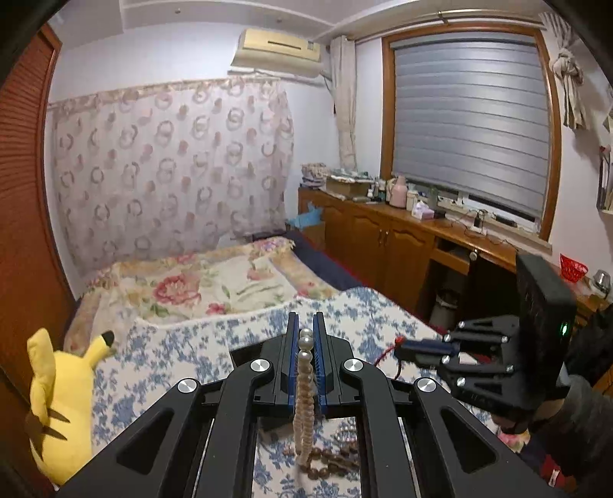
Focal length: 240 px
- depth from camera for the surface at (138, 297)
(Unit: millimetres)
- ~929 mm
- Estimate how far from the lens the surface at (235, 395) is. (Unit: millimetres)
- ~63 mm
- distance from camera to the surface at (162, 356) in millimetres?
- ~361 mm
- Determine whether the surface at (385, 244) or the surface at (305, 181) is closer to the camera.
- the surface at (385, 244)
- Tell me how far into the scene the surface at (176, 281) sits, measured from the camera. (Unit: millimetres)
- ~1107 mm
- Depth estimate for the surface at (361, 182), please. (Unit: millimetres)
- ~1824 mm
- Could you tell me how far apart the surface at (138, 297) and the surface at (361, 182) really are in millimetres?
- ~1754 mm
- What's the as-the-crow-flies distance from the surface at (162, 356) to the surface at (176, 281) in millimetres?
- ~853 mm
